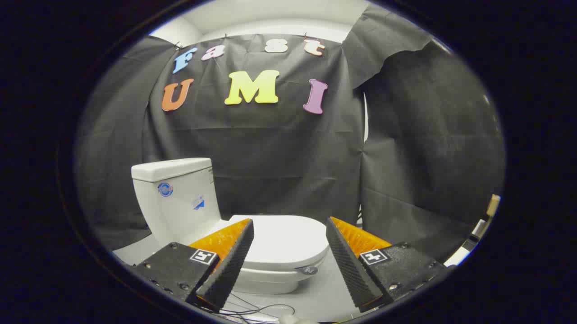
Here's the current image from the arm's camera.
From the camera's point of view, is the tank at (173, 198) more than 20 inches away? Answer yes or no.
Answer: No
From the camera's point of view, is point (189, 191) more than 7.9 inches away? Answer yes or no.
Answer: Yes
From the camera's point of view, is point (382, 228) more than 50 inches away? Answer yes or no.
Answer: No
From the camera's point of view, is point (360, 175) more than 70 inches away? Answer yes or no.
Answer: No
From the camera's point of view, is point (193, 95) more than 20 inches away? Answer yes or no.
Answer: Yes
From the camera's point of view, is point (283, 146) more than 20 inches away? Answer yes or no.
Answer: Yes
